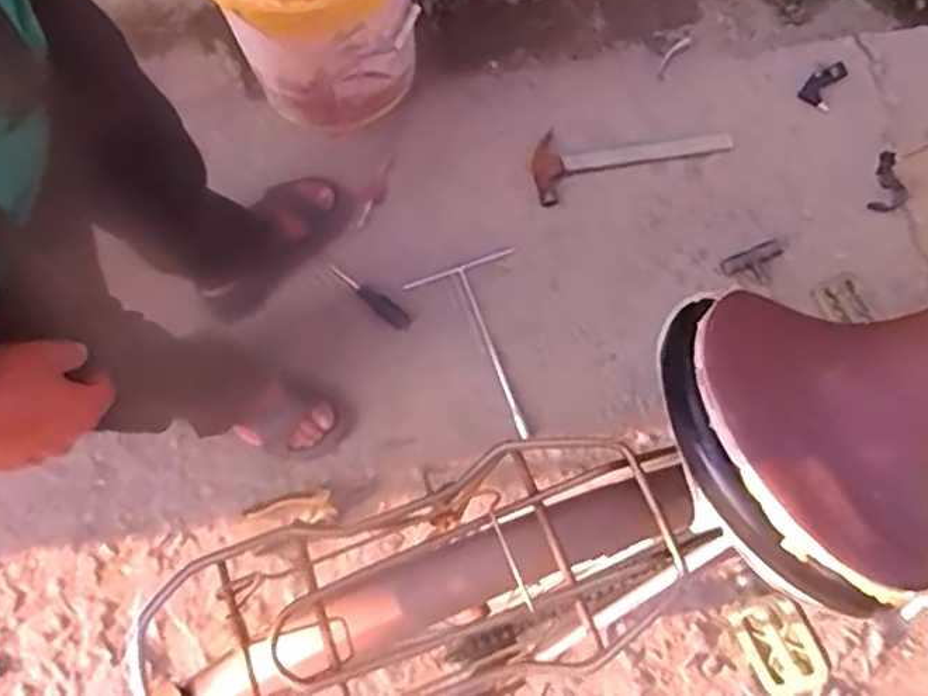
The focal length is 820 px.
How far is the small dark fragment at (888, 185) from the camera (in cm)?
130.4
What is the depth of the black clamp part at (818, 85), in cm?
138.8
